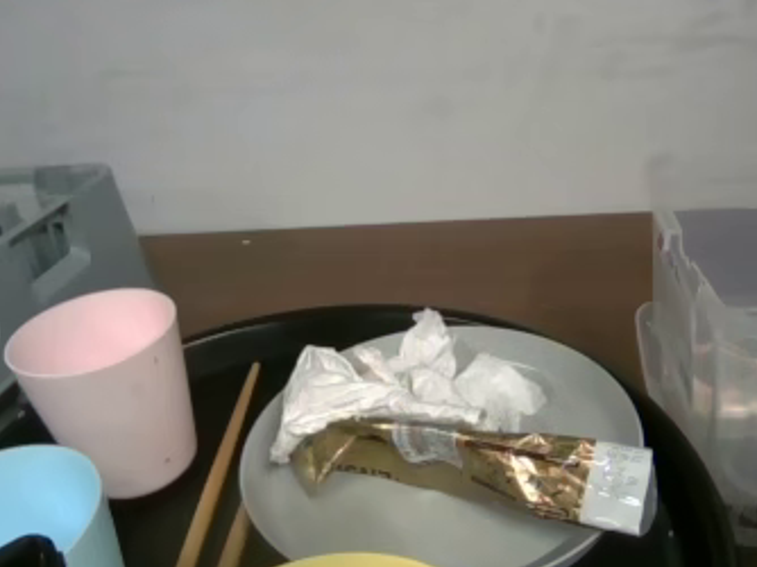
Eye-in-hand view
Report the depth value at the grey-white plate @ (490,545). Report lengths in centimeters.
About 31.1 cm.
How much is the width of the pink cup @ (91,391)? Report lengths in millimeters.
About 65 mm.
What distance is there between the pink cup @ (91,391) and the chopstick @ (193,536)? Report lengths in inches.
Just about 3.1 in.
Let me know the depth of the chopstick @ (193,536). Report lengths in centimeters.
Somewhere near 32.9 cm.
